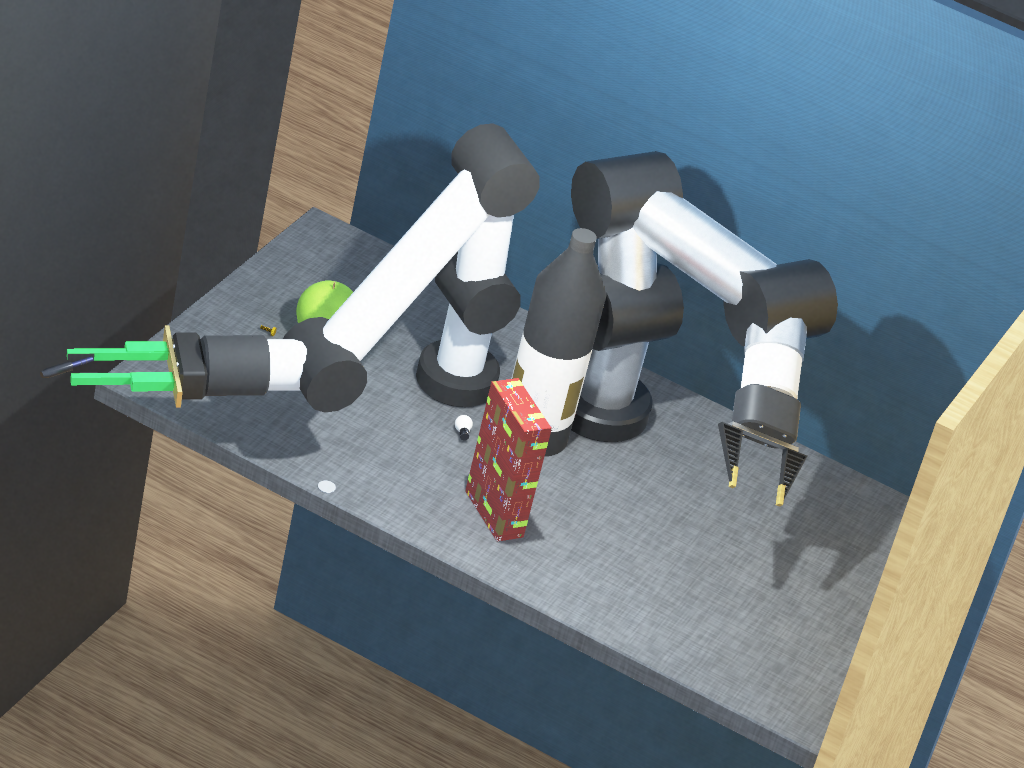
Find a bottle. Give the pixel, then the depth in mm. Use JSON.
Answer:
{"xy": [561, 335], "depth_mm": 3765}

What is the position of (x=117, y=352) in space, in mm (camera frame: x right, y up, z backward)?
(-468, 37, -3684)

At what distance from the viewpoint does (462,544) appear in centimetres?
372.1

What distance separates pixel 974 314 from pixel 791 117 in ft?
1.128

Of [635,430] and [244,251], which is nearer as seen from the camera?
[635,430]

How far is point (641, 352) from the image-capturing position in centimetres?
388.7

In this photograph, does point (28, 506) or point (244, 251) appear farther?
point (244, 251)

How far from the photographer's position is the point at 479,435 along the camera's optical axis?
3744 mm

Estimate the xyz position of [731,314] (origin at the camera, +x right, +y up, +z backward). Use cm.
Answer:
(26.9, 8.5, -380.3)

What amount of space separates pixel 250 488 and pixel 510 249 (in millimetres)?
957

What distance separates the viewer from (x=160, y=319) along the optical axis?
174.24 inches

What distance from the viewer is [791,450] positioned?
12.248ft

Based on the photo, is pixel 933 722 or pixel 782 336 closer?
pixel 782 336

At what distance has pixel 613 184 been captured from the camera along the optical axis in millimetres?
3773

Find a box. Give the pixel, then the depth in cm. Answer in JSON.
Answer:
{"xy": [508, 459], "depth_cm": 368.0}

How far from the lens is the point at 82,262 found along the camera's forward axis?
4.110 meters

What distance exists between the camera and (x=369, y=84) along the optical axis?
6.091 meters

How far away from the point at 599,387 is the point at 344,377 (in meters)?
0.374

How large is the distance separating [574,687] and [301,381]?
1081 mm
